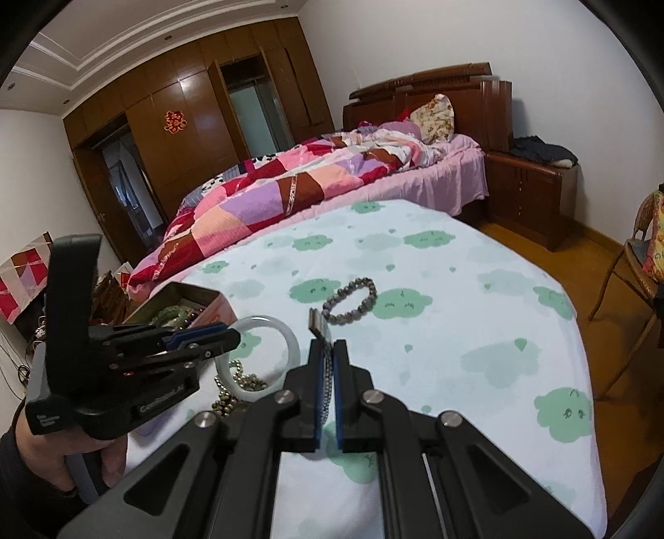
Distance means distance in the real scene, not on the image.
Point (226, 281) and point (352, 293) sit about 21.8 centimeters from each other.
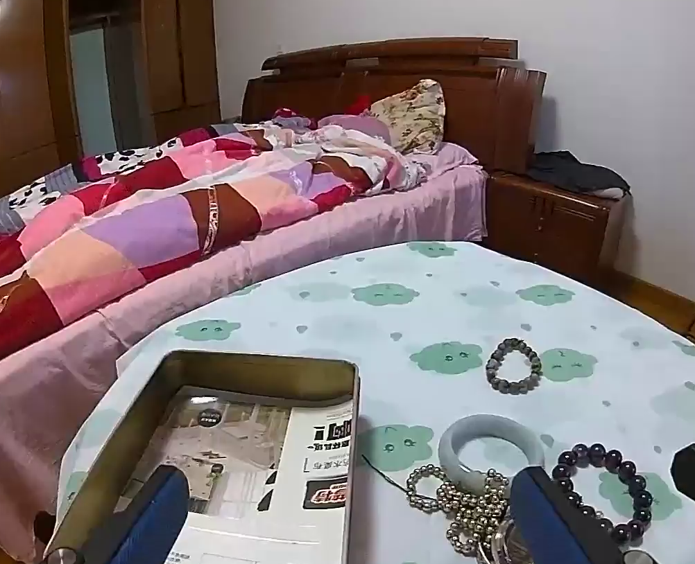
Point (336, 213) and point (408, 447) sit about 101.4 centimeters from each other.
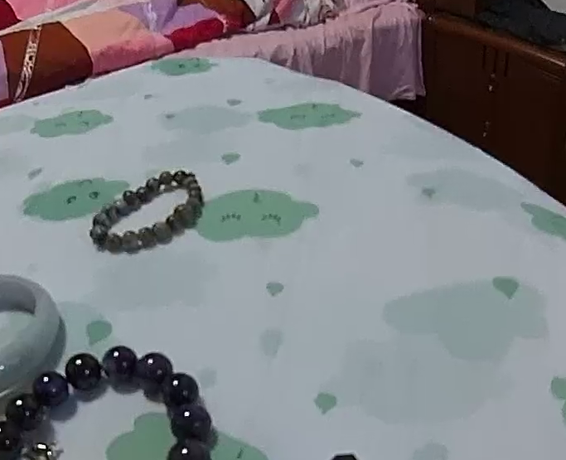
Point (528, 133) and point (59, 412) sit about 147.1 centimeters from each other.
